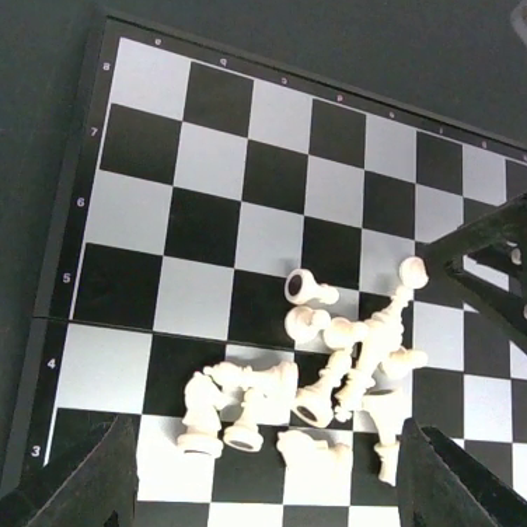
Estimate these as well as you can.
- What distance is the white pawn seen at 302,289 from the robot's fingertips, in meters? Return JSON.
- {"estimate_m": 0.143}
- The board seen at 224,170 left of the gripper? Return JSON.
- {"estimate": true}
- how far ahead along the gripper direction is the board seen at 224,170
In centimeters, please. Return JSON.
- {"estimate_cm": 17.1}
